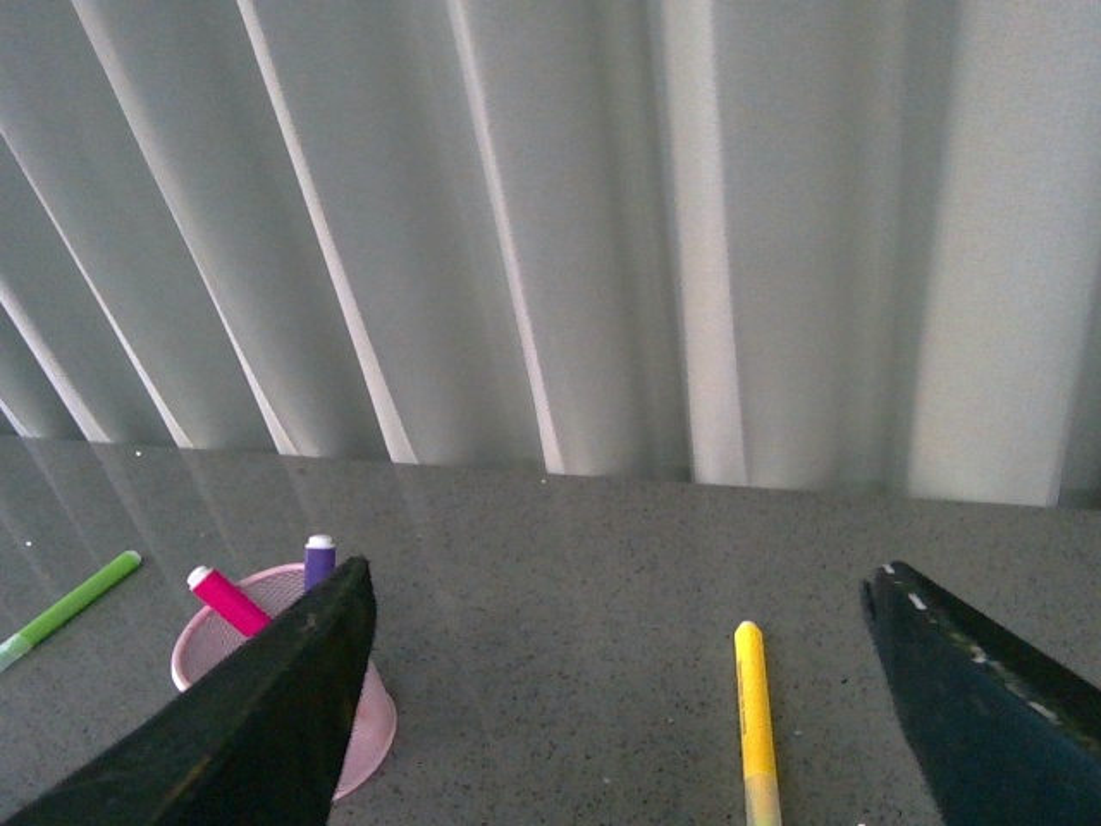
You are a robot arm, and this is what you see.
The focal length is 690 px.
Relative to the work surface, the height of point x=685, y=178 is 24.0 centimetres.
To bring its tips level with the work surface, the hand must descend 25.9 centimetres.
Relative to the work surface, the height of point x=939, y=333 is 12.6 centimetres.
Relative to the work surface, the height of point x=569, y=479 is 0.0 centimetres.
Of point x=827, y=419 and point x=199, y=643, point x=199, y=643 is higher.
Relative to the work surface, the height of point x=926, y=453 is 3.1 centimetres.
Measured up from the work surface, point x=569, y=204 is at 22.9 centimetres.
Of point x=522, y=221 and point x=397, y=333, point x=522, y=221 is higher.
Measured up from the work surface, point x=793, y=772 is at 0.0 centimetres.
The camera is 32.7 centimetres above the work surface.
